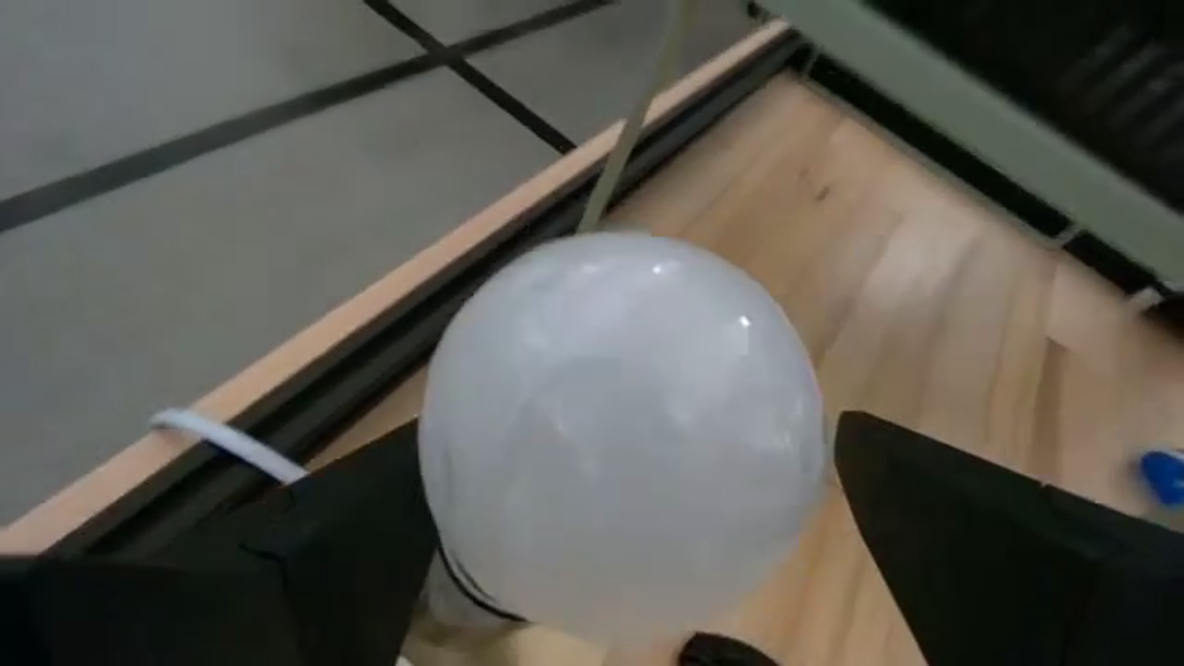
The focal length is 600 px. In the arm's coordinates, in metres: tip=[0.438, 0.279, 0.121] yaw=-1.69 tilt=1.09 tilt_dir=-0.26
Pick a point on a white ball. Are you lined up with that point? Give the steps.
White ball: at (622, 450)
Going straight down, the gripper lands at: (652, 442)
Error right in the image ≈ -0.013 m
Error up in the image ≈ -0.018 m
Image right, in the arm's axes = (cos(yaw), sin(yaw)) = (cos(-1.69), sin(-1.69)) = (-0.119, -0.993)
Image up, in the arm's axes = (-sin(yaw), cos(yaw)) = (0.993, -0.119)
Move = error right × image right + error up × image up = -0.013 × (-0.119, -0.993) + (-0.018) × (0.993, -0.119) = (-0.016, 0.015) m
Target = tip + move = (0.438, 0.279) + (-0.016, 0.015) = (0.422, 0.294) m
Length of the move = √((-0.016)² + 0.015²) = 0.022 m
Lined up (within 0.02 m)? 0.022 ≥ 0.02, so no
